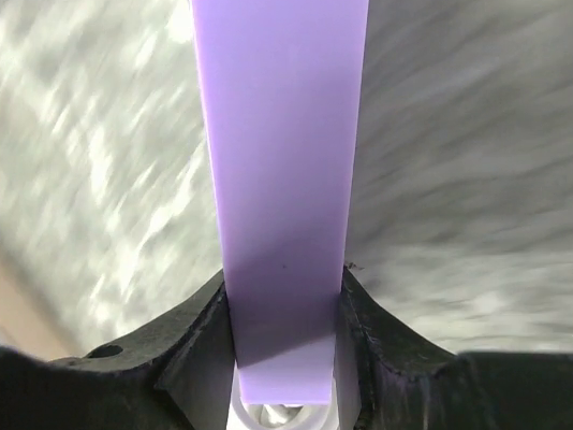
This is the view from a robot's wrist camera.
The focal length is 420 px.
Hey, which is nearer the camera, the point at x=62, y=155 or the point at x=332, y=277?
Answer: the point at x=332, y=277
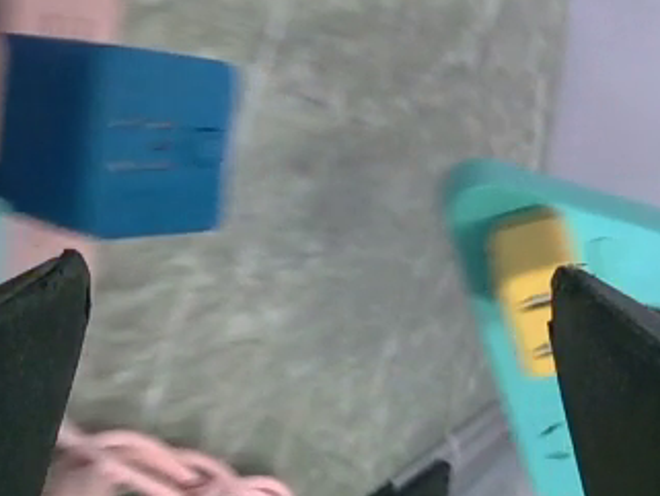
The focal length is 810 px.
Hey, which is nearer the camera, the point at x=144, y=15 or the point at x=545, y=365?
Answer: the point at x=545, y=365
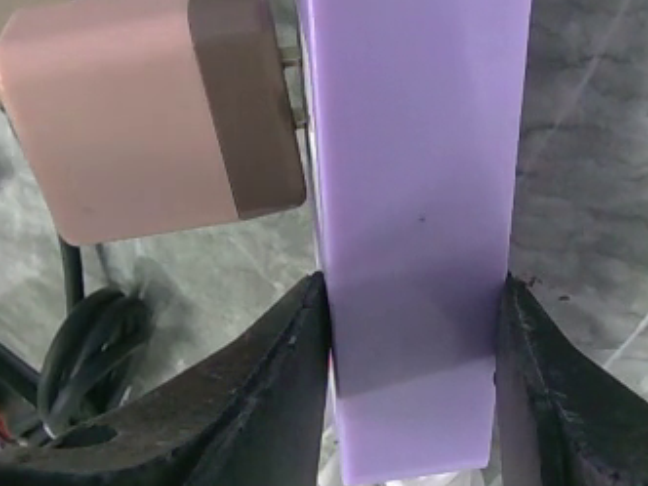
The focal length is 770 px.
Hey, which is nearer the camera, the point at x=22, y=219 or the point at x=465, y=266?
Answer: the point at x=465, y=266
